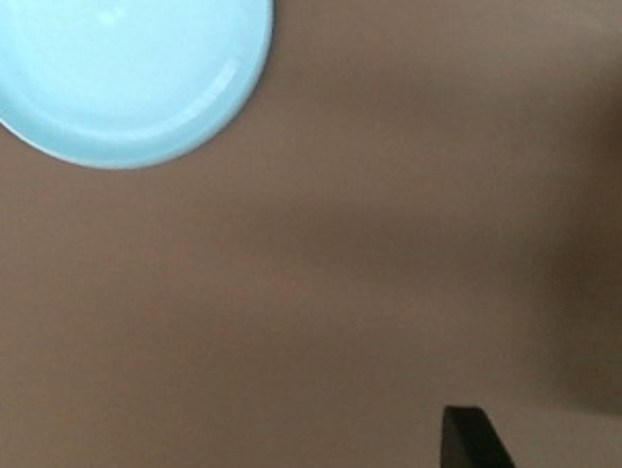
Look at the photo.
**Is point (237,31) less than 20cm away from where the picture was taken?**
no

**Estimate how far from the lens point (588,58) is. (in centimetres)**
50.9cm

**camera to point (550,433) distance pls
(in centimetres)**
58.9cm

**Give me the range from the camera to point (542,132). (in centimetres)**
52.0cm

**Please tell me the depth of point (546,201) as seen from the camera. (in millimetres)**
535mm

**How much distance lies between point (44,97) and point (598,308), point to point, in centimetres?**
39.0cm

